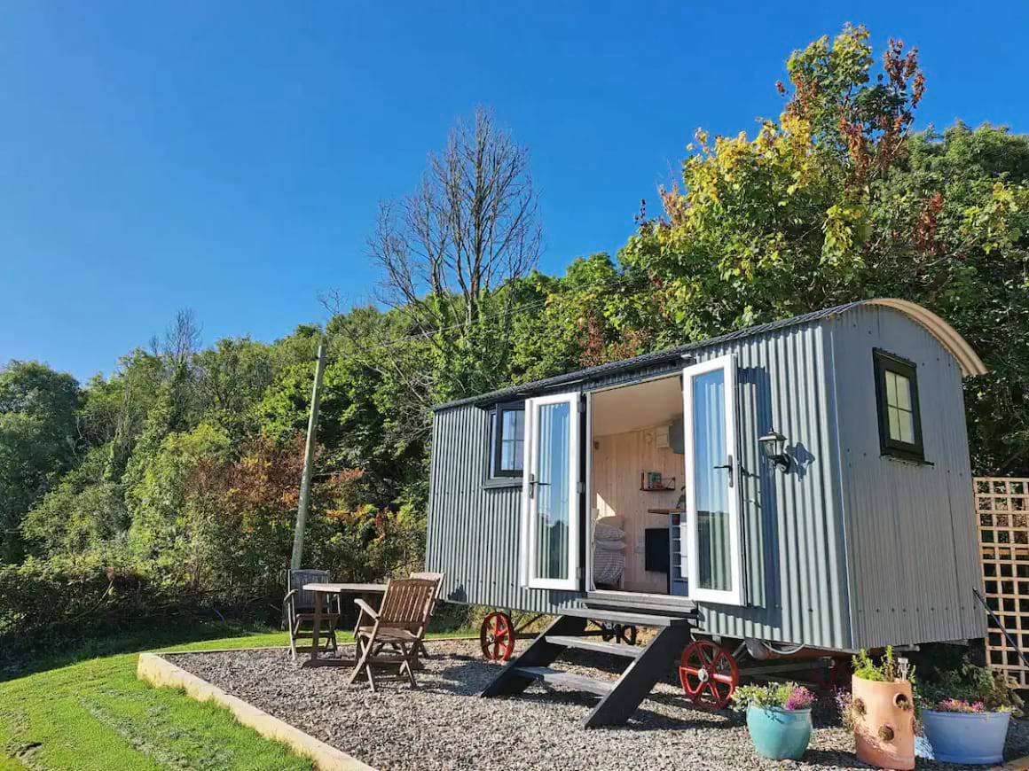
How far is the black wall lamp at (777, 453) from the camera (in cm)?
463.3
